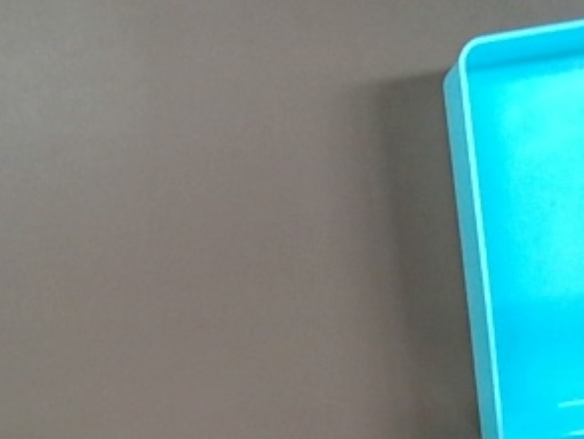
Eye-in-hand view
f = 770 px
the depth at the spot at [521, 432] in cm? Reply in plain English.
60.5 centimetres or so.
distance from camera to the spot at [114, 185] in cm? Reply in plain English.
59.0 centimetres, roughly.
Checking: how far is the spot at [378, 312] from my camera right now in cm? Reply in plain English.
It's about 59.9 centimetres away.
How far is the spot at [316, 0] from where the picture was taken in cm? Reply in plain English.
Roughly 58.1 centimetres from the viewpoint.
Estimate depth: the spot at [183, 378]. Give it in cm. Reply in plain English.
60.2 centimetres.
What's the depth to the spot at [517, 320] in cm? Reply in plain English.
59.7 centimetres, roughly.
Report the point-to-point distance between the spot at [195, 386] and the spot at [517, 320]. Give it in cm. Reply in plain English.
Straight line: 25.9 centimetres.
